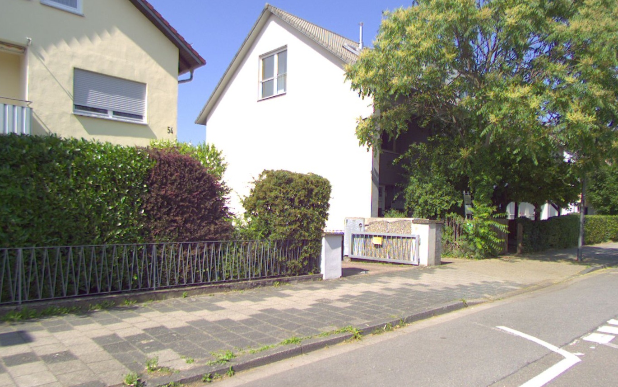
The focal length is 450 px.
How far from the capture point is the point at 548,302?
836cm

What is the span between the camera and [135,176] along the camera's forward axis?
23.9 ft

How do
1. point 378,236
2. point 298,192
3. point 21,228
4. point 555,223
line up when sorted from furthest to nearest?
point 555,223 → point 378,236 → point 298,192 → point 21,228

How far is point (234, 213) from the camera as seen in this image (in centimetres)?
893

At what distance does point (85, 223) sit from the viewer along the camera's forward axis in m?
6.48

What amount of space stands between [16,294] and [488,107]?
12.5m

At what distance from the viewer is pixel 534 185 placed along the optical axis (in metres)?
17.1

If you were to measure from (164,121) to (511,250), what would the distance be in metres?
13.5

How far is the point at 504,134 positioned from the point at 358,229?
6158mm

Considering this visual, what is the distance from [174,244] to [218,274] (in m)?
0.96

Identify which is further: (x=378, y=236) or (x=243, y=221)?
(x=378, y=236)

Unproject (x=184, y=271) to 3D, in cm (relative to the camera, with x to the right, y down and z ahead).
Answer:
(-217, 129, 762)

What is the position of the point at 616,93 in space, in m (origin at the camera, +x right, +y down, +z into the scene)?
(9.18, -2.85, 14.33)

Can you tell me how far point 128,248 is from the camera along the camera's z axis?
694cm

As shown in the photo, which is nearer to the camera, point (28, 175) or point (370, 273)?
point (28, 175)

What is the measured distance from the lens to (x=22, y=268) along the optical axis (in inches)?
233

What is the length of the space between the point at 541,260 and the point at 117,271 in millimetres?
13261

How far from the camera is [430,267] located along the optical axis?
1208cm

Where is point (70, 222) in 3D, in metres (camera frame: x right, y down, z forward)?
(-3.50, 0.41, 6.32)

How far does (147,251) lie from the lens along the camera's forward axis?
7174mm

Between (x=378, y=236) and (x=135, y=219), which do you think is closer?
(x=135, y=219)

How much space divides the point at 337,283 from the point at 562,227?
15203 mm

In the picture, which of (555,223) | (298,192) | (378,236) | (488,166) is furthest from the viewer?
(555,223)
